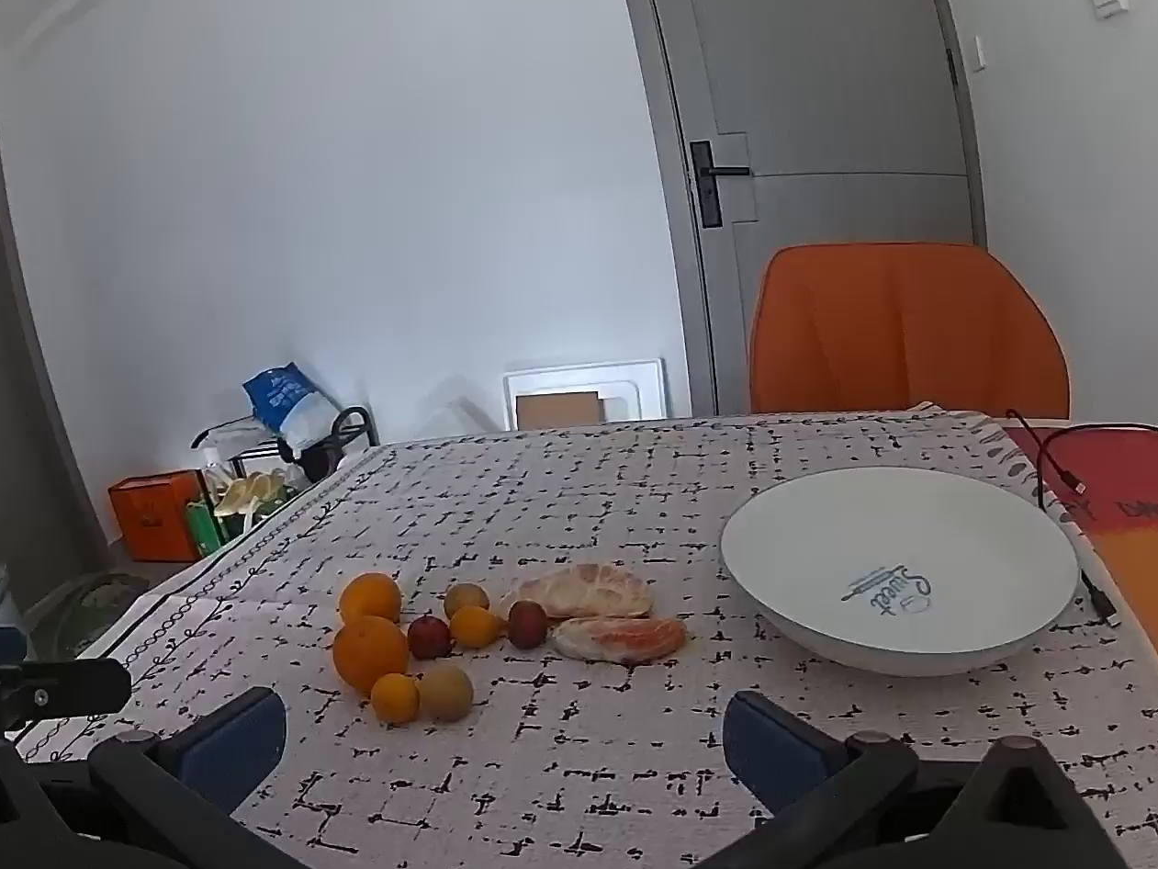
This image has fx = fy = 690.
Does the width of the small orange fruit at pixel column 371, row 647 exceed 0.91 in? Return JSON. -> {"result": true}
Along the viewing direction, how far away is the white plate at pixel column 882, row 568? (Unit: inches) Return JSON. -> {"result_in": 14.1}
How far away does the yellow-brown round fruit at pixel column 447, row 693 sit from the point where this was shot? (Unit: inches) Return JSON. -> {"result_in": 12.6}
